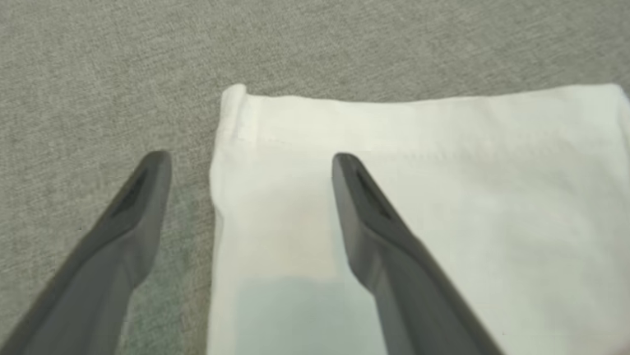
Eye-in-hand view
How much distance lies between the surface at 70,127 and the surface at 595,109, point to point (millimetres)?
174 millimetres
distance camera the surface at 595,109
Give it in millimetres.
147 millimetres
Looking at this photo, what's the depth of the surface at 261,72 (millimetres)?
138 millimetres
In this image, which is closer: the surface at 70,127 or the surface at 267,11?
The surface at 70,127
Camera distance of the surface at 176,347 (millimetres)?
100 millimetres
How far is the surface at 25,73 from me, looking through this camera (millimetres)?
125 millimetres
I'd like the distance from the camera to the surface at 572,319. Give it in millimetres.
115 millimetres
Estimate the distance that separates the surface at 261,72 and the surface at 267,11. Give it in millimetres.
31 millimetres
